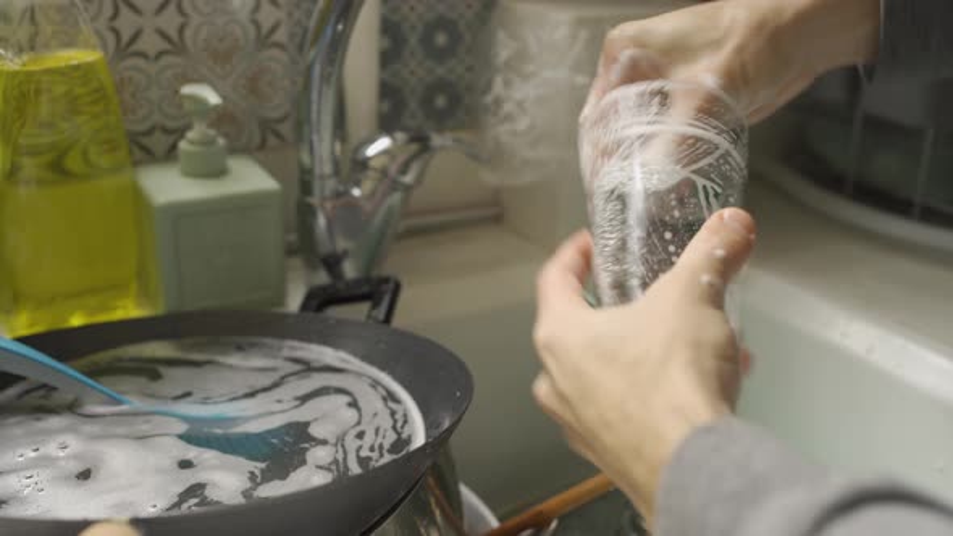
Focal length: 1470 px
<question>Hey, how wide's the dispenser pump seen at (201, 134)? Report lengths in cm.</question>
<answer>2.8</answer>
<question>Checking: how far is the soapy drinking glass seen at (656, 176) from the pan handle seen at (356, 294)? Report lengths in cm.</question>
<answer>28.0</answer>
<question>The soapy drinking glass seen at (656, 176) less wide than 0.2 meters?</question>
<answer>yes</answer>
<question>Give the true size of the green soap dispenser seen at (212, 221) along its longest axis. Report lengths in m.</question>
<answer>0.158</answer>
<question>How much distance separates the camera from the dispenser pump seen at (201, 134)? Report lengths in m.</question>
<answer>1.028</answer>
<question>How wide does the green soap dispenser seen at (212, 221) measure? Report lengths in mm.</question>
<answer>97</answer>
